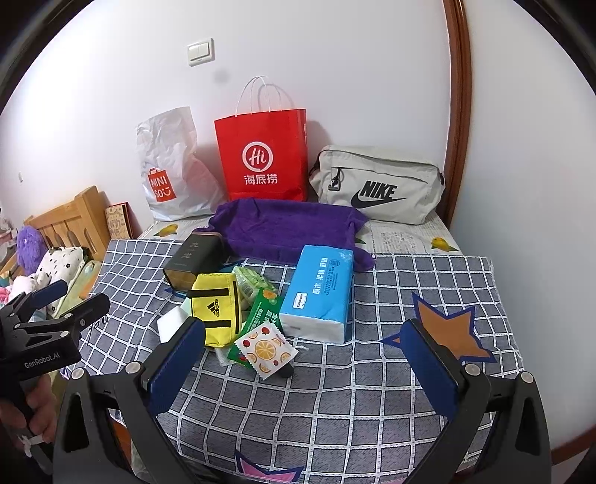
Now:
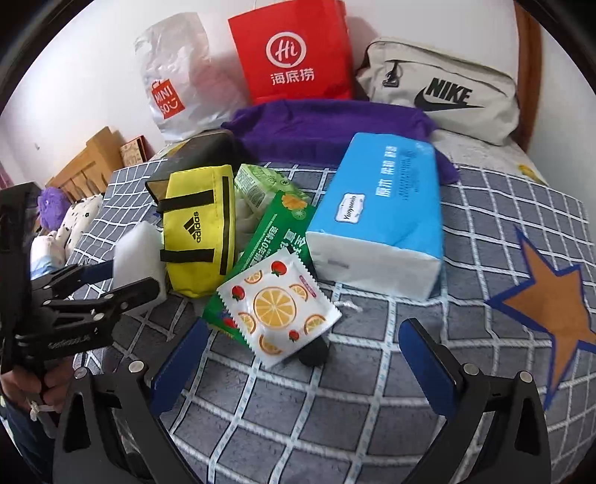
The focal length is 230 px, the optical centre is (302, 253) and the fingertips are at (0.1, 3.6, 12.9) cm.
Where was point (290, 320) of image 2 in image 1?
[273, 355]
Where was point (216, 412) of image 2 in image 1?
[236, 408]
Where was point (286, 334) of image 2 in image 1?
[272, 362]
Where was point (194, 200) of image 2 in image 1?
[215, 293]
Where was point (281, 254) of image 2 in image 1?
[266, 323]
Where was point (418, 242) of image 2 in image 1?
[332, 315]
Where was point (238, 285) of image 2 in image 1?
[246, 339]
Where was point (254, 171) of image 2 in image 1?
[243, 272]
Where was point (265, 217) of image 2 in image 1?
[255, 304]
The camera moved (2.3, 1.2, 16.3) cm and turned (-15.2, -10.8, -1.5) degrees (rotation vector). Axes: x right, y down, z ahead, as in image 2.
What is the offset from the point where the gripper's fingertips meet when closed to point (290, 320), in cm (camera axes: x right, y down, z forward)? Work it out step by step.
Same point in image 1: (273, 355)
Lens distortion: too large to triangulate
Depth ≈ 14.4 cm
Right of the camera = (x - centre x) * depth / focal length = (290 - 302) * 14.4 / 230 = -0.8 cm
Down from the camera = (y - centre y) * depth / focal length = (320 - 253) * 14.4 / 230 = 4.2 cm
From the fingertips = (right, down, depth) - fingertips = (-0.8, 4.2, 14.4) - (0.1, 3.6, 12.9) = (-0.9, 0.6, 1.5) cm
Between the fingers? maybe
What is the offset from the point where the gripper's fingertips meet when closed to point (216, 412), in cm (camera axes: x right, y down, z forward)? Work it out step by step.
Same point in image 1: (236, 408)
Lens distortion: too large to triangulate
Depth ≈ 12.5 cm
Right of the camera ≈ -6.0 cm
Down from the camera ≈ 11.2 cm
From the fingertips = (right, down, depth) - fingertips = (-6.0, 11.2, 12.5) - (0.1, 3.6, 12.9) = (-6.1, 7.6, -0.4) cm
Between the fingers? no
